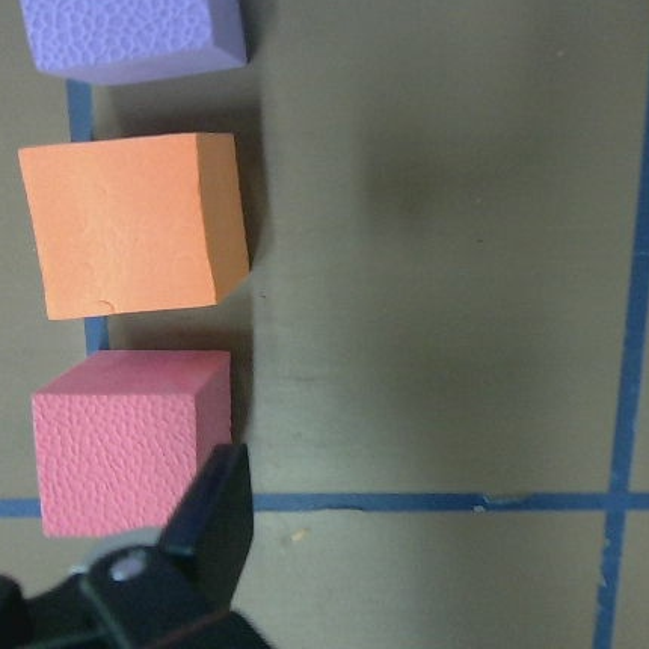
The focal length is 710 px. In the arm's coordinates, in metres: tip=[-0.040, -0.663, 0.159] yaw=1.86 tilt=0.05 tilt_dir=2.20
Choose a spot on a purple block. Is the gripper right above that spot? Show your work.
Purple block: at (129, 3)
Spot straight below the gripper: (429, 305)
Gap right in the image ≈ -0.096 m
Gap up in the image ≈ 0.114 m
Image right, in the arm's axes = (cos(yaw), sin(yaw)) = (cos(1.86), sin(1.86)) = (-0.285, 0.958)
Image up, in the arm's axes = (-sin(yaw), cos(yaw)) = (-0.958, -0.285)
Move = gap right × image right + gap up × image up = -0.096 × (-0.285, 0.958) + 0.114 × (-0.958, -0.285) = (-0.082, -0.124) m
Target = tip + move = (-0.040, -0.663) + (-0.082, -0.124) = (-0.122, -0.787) m
Distance to move = √((-0.082)² + (-0.124)²) = 0.149 m
Lined up (within 0.02 m)? 0.149 ≥ 0.02, so no
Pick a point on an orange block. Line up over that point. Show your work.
Orange block: at (138, 222)
Spot straight below the gripper: (429, 305)
Gap right in the image ≈ -0.104 m
Gap up in the image ≈ 0.044 m
Image right, in the arm's axes = (cos(yaw), sin(yaw)) = (cos(1.86), sin(1.86)) = (-0.285, 0.958)
Image up, in the arm's axes = (-sin(yaw), cos(yaw)) = (-0.958, -0.285)
Move = gap right × image right + gap up × image up = -0.104 × (-0.285, 0.958) + 0.044 × (-0.958, -0.285) = (-0.013, -0.112) m
Target = tip + move = (-0.040, -0.663) + (-0.013, -0.112) = (-0.053, -0.775) m
Distance to move = √((-0.013)² + (-0.112)²) = 0.113 m
Lined up to begin with (within 0.02 m)? 0.113 ≥ 0.02, so no
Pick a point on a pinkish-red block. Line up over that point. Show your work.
Pinkish-red block: at (129, 423)
Spot straight below the gripper: (429, 305)
Gap right in the image ≈ -0.113 m
Gap up in the image ≈ -0.029 m
Image right, in the arm's axes = (cos(yaw), sin(yaw)) = (cos(1.86), sin(1.86)) = (-0.285, 0.958)
Image up, in the arm's axes = (-sin(yaw), cos(yaw)) = (-0.958, -0.285)
Move = gap right × image right + gap up × image up = -0.113 × (-0.285, 0.958) + (-0.029) × (-0.958, -0.285) = (0.060, -0.100) m
Target = tip + move = (-0.040, -0.663) + (0.060, -0.100) = (0.020, -0.763) m
Distance to move = √(0.060² + (-0.100)²) = 0.117 m
Lined up to begin with (within 0.02 m)? 0.117 ≥ 0.02, so no
